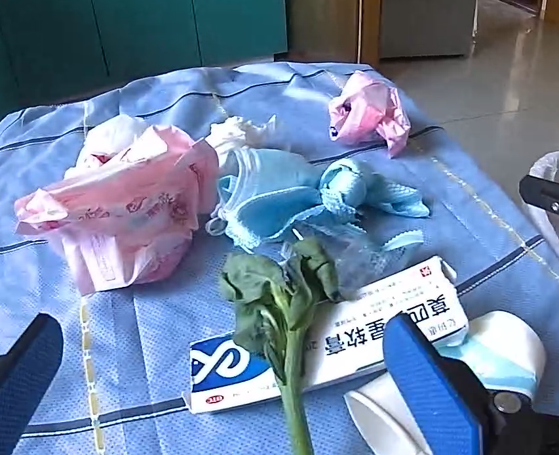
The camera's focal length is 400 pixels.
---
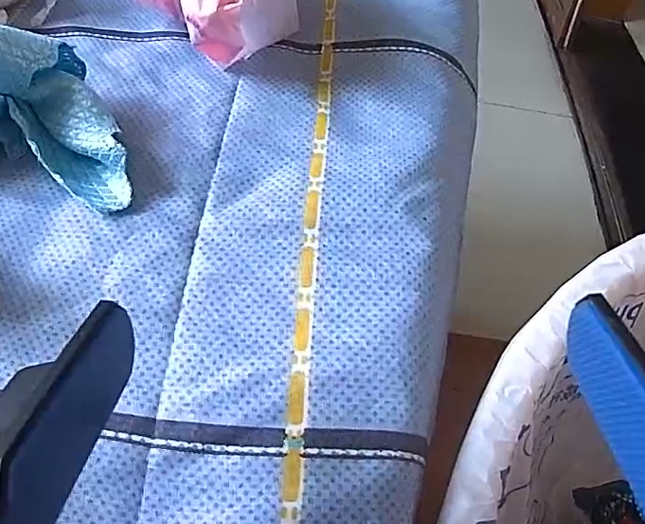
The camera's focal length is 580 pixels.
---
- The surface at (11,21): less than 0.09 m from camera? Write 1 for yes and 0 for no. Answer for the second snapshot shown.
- 0
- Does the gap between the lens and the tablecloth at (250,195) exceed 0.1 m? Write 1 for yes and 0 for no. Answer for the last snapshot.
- 1
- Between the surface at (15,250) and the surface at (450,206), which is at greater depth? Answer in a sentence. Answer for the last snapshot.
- Depth comparison of the surface at (15,250) and the surface at (450,206): the farther is the surface at (450,206).
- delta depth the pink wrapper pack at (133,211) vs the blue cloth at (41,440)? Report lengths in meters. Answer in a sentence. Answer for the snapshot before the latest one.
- Along the optical axis, the pink wrapper pack at (133,211) is offset behind the blue cloth at (41,440) by 0.070 m.
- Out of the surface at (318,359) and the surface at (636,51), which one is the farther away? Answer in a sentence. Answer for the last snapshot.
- Seen from the camera, of the surface at (318,359) and the surface at (636,51) the further one is the surface at (636,51).
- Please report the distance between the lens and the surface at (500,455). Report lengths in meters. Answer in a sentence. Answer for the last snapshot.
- The surface at (500,455) is at a depth of 0.148 m.
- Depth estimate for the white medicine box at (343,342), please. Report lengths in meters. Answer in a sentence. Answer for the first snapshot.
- The scene depth at the white medicine box at (343,342) is 0.176 m.
